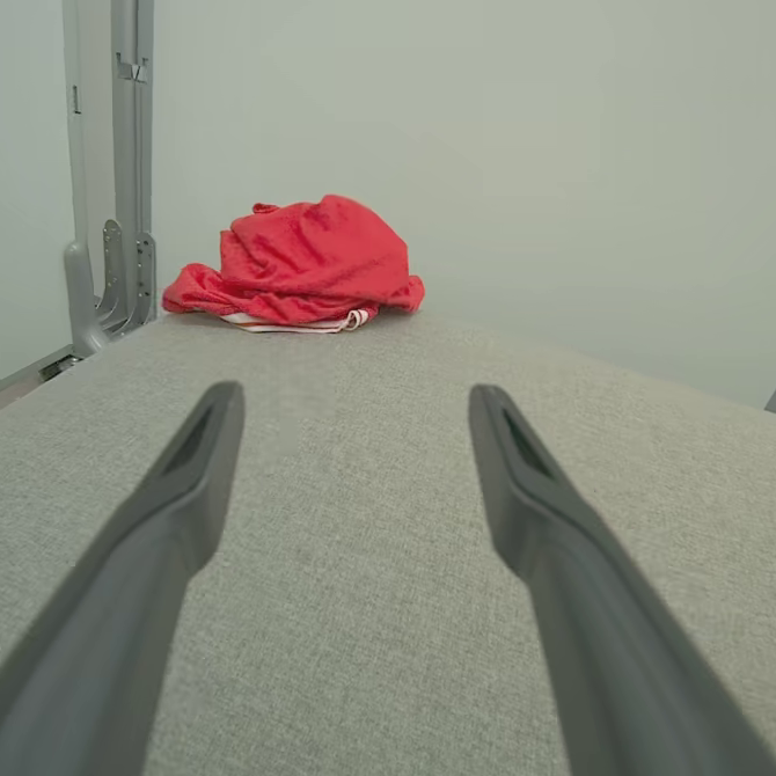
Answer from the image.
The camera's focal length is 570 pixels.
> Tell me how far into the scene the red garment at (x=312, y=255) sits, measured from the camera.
45.7 centimetres.
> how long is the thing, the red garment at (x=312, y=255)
18.9 centimetres.
